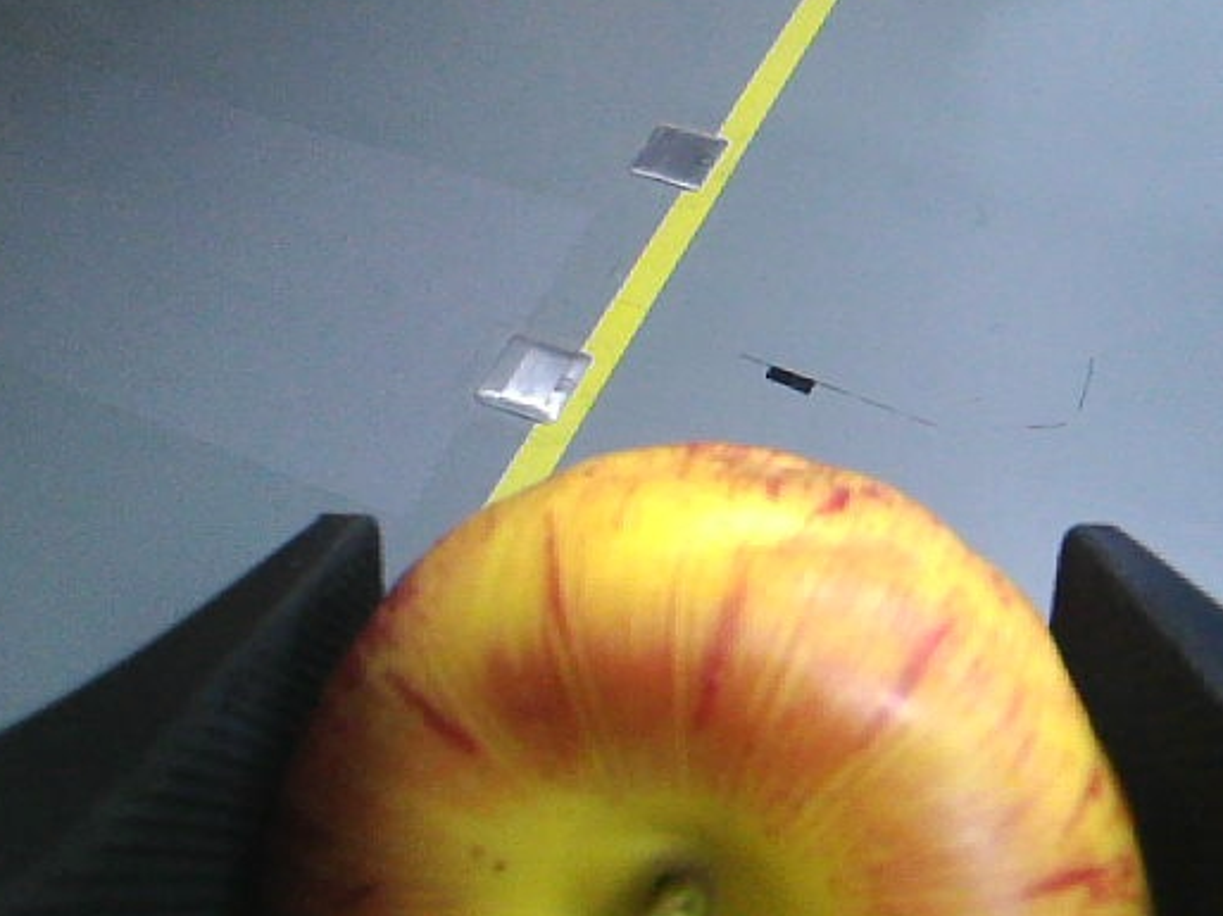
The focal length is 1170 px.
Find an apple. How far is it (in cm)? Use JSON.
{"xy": [693, 681], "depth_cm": 9.1}
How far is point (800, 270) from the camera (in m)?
1.606
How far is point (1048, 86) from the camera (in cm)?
179.3
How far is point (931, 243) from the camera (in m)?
1.615
